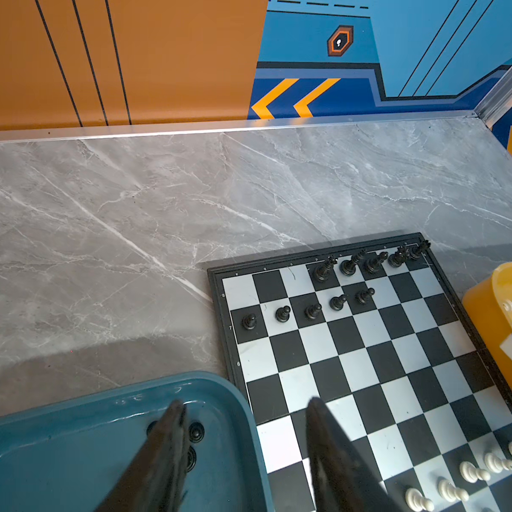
Prompt: Tell me the sideways distance I'd have to cover to line up with the dark teal tray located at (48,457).
Response: 17.0cm to the left

Prompt: so is the black pawn located at (338,301) left of the tool tip or what
Response: no

Prompt: Would a move to the left bring the gripper in line with the chessboard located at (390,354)?
Response: no

